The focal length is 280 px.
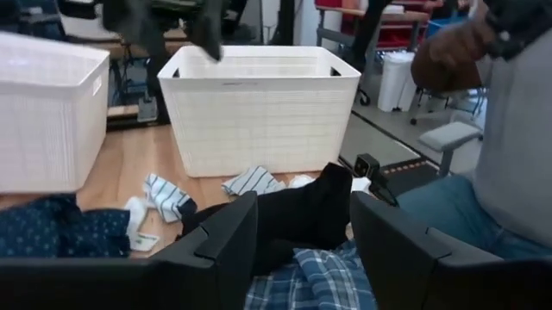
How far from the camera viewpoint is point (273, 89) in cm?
49.4

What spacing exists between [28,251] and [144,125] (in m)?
0.545

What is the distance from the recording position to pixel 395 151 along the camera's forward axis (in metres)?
2.300

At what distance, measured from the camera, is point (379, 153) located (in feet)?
7.435

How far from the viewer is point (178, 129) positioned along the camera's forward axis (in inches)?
20.58

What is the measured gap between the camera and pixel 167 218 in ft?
1.545

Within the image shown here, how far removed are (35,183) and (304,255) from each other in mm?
512

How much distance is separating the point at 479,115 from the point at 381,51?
1190 mm

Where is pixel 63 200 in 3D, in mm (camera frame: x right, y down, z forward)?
(-309, 61, 397)

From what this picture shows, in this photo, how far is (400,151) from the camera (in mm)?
2302

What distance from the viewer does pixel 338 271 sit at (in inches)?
10.37

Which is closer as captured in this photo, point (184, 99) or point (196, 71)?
point (184, 99)

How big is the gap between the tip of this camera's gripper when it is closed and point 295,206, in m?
0.283

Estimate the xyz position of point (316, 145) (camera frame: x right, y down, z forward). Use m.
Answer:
(0.080, -0.026, 0.580)

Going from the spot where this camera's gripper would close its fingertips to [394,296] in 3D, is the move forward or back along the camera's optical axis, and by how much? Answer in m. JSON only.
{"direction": "back", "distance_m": 0.037}

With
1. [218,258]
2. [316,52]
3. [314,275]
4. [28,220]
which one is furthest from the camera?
[316,52]

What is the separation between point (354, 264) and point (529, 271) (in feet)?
0.879

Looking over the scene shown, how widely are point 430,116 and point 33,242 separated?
10.508ft

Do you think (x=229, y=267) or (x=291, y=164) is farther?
(x=291, y=164)

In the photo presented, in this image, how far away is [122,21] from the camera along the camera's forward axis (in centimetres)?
25.8

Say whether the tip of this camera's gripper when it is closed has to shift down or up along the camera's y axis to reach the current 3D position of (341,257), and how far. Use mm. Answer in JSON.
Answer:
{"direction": "down", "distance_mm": 89}

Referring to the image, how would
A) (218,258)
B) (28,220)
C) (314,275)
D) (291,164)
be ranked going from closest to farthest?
(218,258), (314,275), (28,220), (291,164)

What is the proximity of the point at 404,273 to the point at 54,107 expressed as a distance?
21.43 inches

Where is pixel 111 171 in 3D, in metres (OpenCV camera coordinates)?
(-0.361, 0.031, 0.601)

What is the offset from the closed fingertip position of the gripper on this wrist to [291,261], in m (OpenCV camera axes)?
(0.005, 0.104, 0.220)

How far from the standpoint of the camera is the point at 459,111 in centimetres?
287.6

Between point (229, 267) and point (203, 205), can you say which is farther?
point (203, 205)
